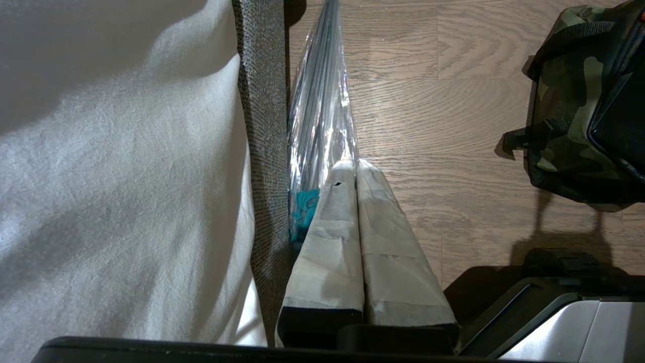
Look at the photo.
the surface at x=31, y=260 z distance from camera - 8.3 cm
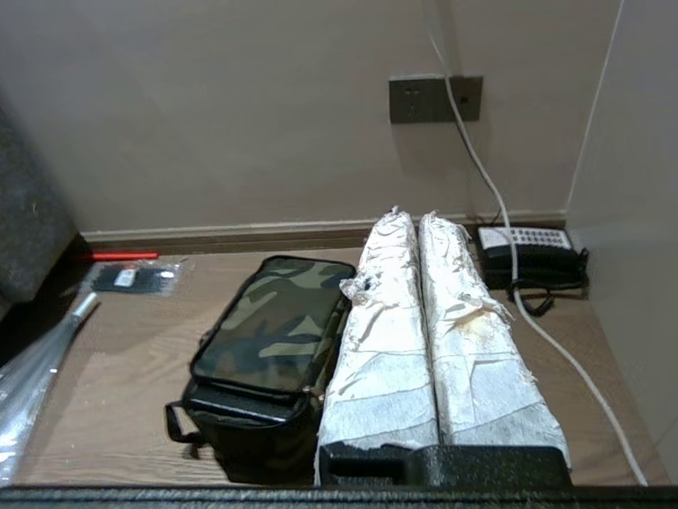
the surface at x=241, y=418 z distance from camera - 64.8 cm
